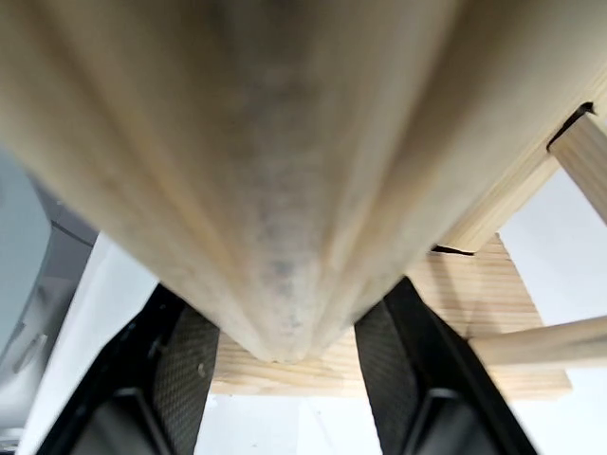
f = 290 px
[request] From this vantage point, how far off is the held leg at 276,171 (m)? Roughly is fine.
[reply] 0.04 m
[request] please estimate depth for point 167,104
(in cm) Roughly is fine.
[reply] 4 cm
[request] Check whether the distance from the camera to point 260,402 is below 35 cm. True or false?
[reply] true
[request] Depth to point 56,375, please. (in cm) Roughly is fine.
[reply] 18 cm
